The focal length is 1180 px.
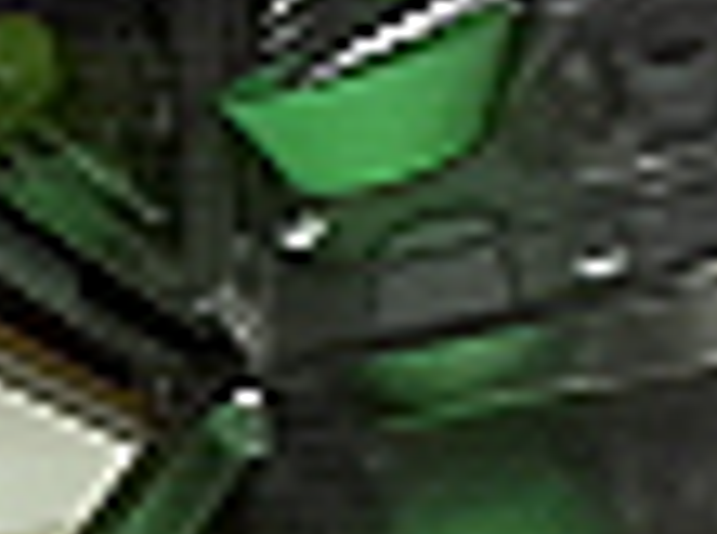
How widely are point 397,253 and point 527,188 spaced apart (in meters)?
0.084

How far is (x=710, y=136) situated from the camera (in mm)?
657

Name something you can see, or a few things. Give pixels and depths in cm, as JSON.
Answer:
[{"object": "bright green bowl", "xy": [371, 110], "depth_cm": 67.8}]

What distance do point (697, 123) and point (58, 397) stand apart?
17.13 inches

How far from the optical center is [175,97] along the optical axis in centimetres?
74.2

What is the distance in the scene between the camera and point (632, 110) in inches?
26.39

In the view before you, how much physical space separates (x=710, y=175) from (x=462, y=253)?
0.457ft

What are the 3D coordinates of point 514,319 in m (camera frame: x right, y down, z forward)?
(0.086, 0.030, 0.669)

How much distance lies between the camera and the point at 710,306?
61.5 cm

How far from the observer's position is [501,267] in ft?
2.263

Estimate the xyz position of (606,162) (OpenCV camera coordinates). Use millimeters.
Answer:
(135, -56, 676)

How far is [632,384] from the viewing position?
1.996 ft

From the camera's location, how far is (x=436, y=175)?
72.3 cm

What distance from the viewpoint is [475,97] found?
69.1cm
